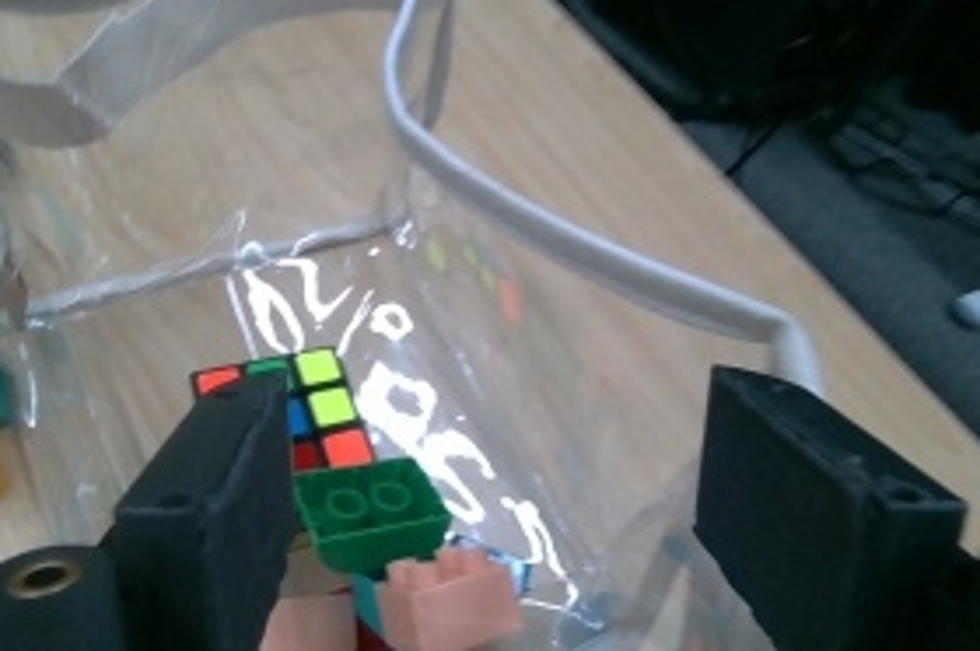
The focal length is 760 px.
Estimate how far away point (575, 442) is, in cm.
36.1
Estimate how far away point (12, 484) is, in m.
0.296
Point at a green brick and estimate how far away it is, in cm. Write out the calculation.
Location: (372, 512)
Opposite edges: (310, 529), (445, 510)
Span in the image = √((445 - 310)² + (529 - 510)²) = 136 px
Real span ≈ 4.4 cm
Depth = focal length × real span / span in the image = 760 × 4.4 / 136 = 24.6 cm
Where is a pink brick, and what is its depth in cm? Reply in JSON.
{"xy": [453, 600], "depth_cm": 21.0}
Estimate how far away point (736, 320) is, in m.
0.131
